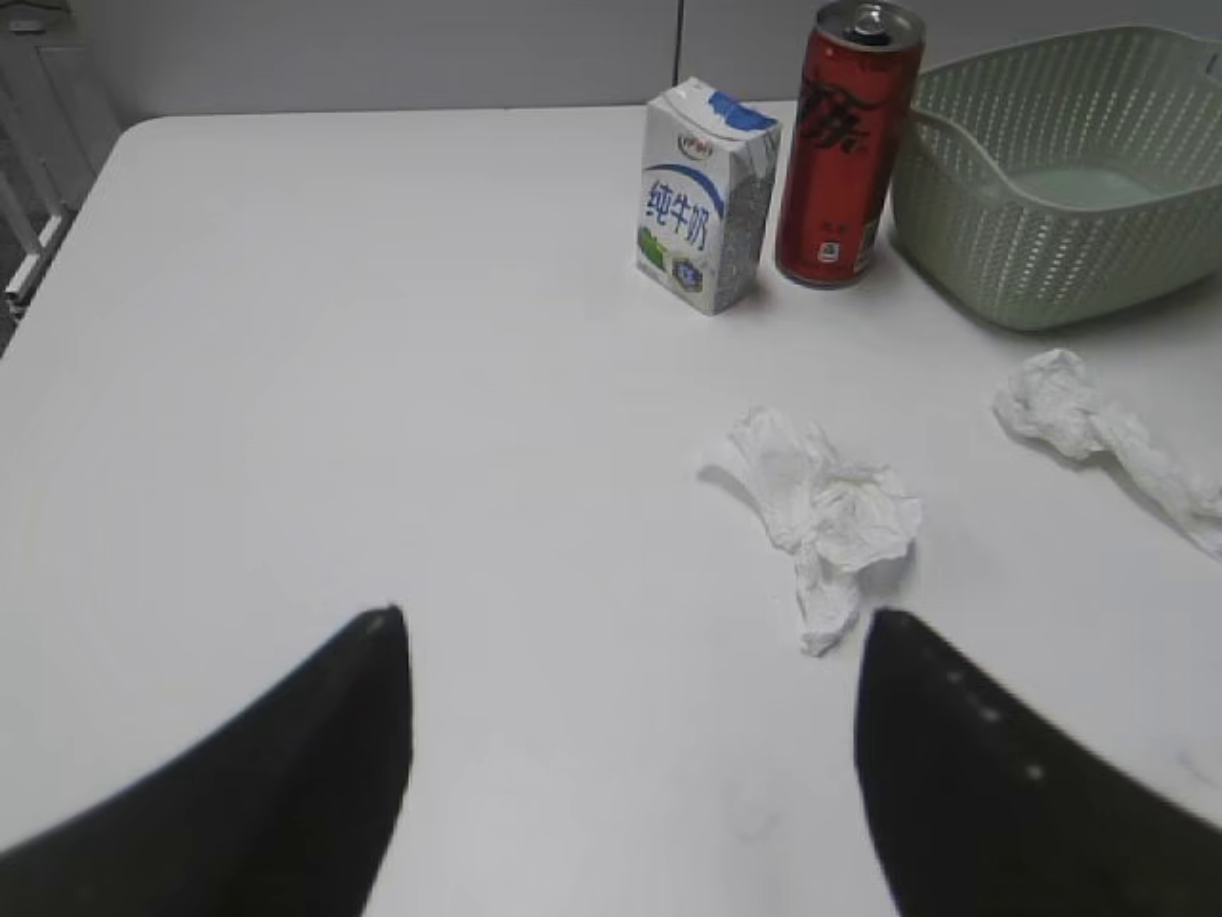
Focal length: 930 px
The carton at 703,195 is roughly 7.1 centimeters across.
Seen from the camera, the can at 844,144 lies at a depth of 48.8 centimeters.
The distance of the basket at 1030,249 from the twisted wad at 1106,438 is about 10.0 centimeters.
